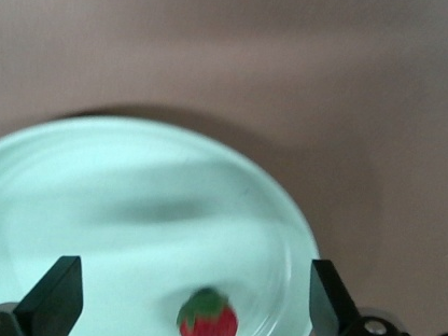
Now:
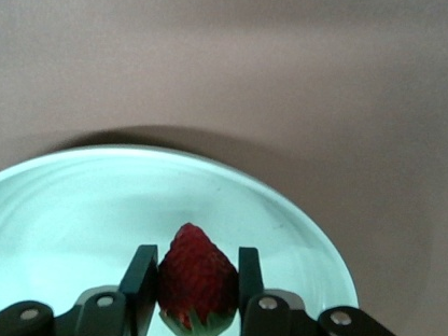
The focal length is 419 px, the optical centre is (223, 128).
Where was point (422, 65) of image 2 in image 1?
[358, 36]
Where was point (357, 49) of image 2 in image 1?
[301, 24]
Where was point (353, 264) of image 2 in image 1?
[316, 225]
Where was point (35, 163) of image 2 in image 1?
[17, 138]
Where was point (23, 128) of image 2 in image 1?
[4, 113]
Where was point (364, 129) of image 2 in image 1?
[314, 97]
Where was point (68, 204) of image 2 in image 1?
[49, 182]
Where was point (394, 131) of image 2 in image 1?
[340, 98]
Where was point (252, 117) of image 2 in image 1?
[214, 91]
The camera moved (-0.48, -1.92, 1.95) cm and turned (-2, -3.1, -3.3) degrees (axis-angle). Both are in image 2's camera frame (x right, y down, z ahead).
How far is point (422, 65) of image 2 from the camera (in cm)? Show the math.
Same point in image 1: (358, 36)
Lens distortion: small
Without the rotation = (358, 36) rotated by (2, 3.1, 3.3) degrees = (390, 27)
Parallax in y = 27 - 65 = -38 px
Pixels from centre = 27 - 128 = -101 px
Depth = (focal length * move down - pixels from centre * move ahead) / parallax = (419 * (-1.92) - (-101) * 1.95) / (-38) = (-804.48 - (-196.95)) / (-38) = -607.53 / (-38) = 16.0 cm
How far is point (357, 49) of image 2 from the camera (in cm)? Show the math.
Same point in image 1: (301, 24)
Lens distortion: small
Without the rotation = (301, 24) rotated by (2, 3.1, 3.3) degrees = (332, 12)
Parallax in y = 12 - 49 = -37 px
Pixels from centre = 12 - 128 = -116 px
Depth = (focal length * move down - pixels from centre * move ahead) / parallax = (419 * (-1.92) - (-116) * 1.95) / (-37) = (-804.48 - (-226.2)) / (-37) = -578.28 / (-37) = 15.6 cm
